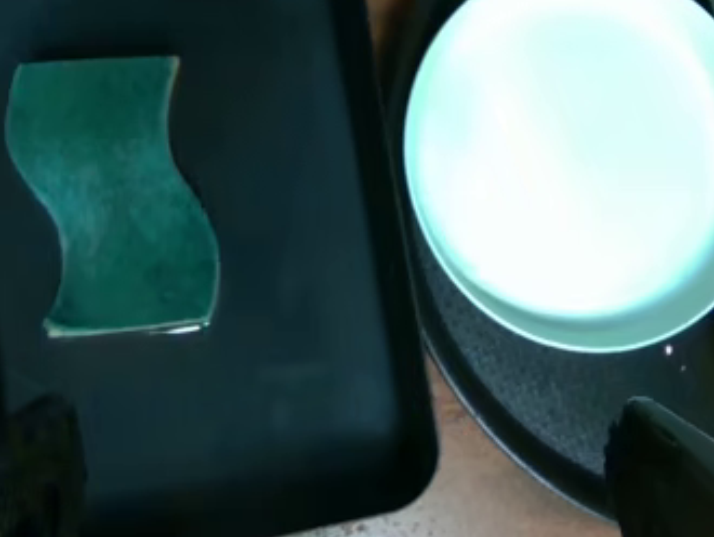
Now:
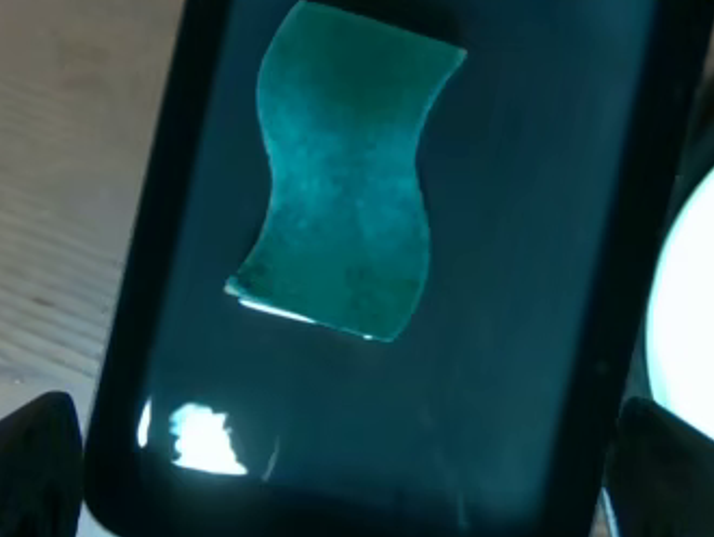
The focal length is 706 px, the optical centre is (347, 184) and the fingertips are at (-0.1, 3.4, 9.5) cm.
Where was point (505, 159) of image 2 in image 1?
[252, 132]
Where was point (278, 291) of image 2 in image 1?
[91, 316]
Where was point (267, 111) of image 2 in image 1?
[27, 170]
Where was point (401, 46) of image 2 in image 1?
[118, 72]
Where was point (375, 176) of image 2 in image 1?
[139, 186]
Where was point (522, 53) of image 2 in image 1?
[229, 42]
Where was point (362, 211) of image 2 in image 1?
[139, 219]
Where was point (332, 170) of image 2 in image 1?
[99, 196]
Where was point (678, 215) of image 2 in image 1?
[405, 125]
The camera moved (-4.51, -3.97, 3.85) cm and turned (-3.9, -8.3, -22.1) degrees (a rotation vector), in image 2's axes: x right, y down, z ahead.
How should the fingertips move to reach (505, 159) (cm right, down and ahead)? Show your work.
Same point in image 1: (252, 132)
Lens distortion: small
With the camera's turn undone = (252, 132) rotated by (3.9, 8.3, 22.1) degrees = (388, 72)
Disparity in x = 388 − 505 = -117 px
Pixels from centre = 388 − 347 = 41 px
Depth = (focal length × move right − pixels from centre × move ahead) ÷ disparity = (706 × (-4.51) − 41 × 3.85) ÷ (-117) = (-3184.06 − 157.85) ÷ (-117) = -3341.91 ÷ (-117) = 28.6 cm
Right of the camera = (x − centre x) × depth ÷ focal length = (505 − 347) × 28.6 ÷ 706 = 6.4 cm
Down from the camera = (y − centre y) × depth ÷ focal length = (159 − 184) × 28.6 ÷ 706 = -1.0 cm
Offset = (right, down, depth) − fingertips = (6.4, -1.0, 28.6) − (-0.1, 3.4, 9.5) = (6.5, -4.4, 19.1) cm
Is that point where the fingertips would close? no
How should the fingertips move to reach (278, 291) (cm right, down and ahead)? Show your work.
Same point in image 1: (91, 316)
Lens distortion: small
With the camera's turn undone = (91, 316) rotated by (3.9, 8.3, 22.1) degrees = (181, 182)
Disparity in y = 182 − 291 = -109 px
Pixels from centre = 182 − 184 = -2 px
Depth = (focal length × move down − pixels from centre × move ahead) ÷ disparity = (706 × (-3.97) − (-2) × 3.85) ÷ (-109) = (-2802.82 − (-7.7)) ÷ (-109) = -2795.12 ÷ (-109) = 25.6 cm
Right of the camera = (x − centre x) × depth ÷ focal length = (278 − 347) × 25.6 ÷ 706 = -2.5 cm
Down from the camera = (y − centre y) × depth ÷ focal length = (291 − 184) × 25.6 ÷ 706 = 3.9 cm
Offset = (right, down, depth) − fingertips = (-2.5, 3.9, 25.6) − (-0.1, 3.4, 9.5) = (-2.4, 0.5, 16.1) cm
Is that point where the fingertips would close? no
